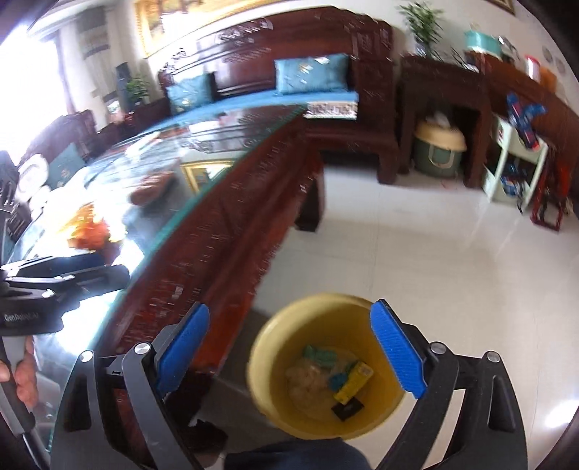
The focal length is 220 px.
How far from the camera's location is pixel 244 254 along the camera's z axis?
41.9 cm

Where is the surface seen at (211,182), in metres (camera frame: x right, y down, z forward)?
(-0.110, -0.087, 0.298)

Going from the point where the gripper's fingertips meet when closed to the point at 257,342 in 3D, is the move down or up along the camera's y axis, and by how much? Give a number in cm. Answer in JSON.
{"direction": "down", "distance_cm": 14.2}

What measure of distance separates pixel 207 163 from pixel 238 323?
0.295m

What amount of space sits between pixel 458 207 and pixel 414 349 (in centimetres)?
123.6

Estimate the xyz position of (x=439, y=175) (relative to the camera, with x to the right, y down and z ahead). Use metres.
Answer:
(0.905, -0.403, 1.063)

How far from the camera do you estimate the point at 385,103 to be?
83.5cm

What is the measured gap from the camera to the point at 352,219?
96.2cm

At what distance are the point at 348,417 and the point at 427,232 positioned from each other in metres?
0.803

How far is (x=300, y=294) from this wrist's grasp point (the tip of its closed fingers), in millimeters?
632

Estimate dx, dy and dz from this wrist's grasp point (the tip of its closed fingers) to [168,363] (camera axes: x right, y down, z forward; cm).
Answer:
(-4.5, 0.8, -6.5)

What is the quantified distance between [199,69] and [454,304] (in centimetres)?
240.0

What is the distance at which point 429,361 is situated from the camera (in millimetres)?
61

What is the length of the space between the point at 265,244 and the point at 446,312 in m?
0.646

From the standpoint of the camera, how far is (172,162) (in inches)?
15.76

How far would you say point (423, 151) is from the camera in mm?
1022

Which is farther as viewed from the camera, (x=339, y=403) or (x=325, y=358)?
(x=325, y=358)

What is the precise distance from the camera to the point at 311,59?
1097mm

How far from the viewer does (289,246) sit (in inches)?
35.50

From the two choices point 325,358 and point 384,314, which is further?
point 325,358

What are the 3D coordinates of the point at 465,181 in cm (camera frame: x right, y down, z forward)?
(111.2, -38.7, 102.7)

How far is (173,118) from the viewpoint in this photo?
1.487 m

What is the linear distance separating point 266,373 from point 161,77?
2608mm

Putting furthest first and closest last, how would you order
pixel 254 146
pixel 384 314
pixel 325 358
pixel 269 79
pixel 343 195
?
pixel 269 79, pixel 343 195, pixel 325 358, pixel 254 146, pixel 384 314

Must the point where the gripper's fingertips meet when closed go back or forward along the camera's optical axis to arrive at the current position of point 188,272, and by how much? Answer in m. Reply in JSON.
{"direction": "forward", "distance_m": 0.175}

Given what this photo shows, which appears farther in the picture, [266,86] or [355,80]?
[266,86]

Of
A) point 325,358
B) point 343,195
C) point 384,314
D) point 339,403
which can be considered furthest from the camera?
point 343,195
